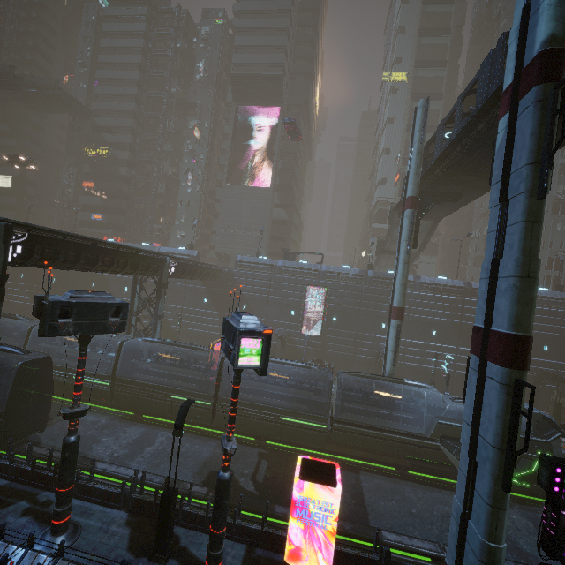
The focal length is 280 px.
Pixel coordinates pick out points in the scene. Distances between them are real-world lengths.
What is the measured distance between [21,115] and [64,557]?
79622 mm

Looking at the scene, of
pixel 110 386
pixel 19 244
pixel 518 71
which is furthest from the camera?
pixel 110 386

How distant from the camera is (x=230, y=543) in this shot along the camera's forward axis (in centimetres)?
1163

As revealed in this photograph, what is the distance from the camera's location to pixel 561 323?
107 ft

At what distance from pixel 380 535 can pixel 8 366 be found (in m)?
22.0

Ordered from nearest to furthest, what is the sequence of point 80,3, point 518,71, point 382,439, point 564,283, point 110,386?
point 518,71
point 382,439
point 110,386
point 564,283
point 80,3

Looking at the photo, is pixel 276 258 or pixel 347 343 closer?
pixel 347 343

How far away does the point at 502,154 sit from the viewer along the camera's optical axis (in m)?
10.4

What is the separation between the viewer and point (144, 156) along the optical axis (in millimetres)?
53188

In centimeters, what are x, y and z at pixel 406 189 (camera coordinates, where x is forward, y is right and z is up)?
(2380, 1045, 785)

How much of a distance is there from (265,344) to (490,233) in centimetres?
933

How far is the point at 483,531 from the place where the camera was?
8.94m

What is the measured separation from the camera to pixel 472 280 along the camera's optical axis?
187 feet

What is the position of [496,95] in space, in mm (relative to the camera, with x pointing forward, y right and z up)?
(13367, 10130, 8835)

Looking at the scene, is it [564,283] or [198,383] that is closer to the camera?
[198,383]

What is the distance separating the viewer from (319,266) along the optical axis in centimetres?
3788

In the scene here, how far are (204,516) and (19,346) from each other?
24544 mm

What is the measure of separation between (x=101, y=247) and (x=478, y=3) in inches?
3804

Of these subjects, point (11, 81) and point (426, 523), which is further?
point (11, 81)

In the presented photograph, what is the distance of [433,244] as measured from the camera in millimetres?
53375

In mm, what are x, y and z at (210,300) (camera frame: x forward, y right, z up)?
(39250, -9996, -2514)

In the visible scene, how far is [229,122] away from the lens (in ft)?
179

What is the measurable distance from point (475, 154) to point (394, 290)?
11.0m
